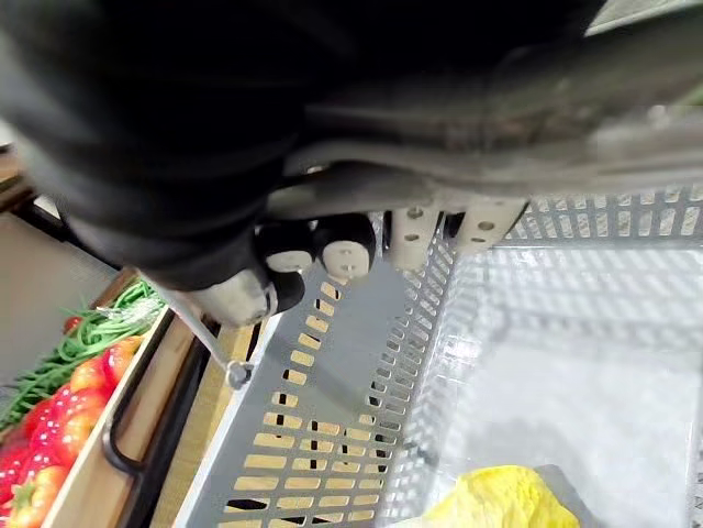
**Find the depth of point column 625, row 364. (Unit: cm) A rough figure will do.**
23 centimeters

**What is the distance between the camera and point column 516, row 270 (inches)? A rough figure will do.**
12 inches

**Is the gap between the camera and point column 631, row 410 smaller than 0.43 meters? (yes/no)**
yes

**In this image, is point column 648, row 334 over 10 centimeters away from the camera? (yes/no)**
yes

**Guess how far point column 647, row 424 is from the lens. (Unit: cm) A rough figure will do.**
21 centimeters

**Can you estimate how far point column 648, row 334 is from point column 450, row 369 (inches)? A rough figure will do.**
5 inches

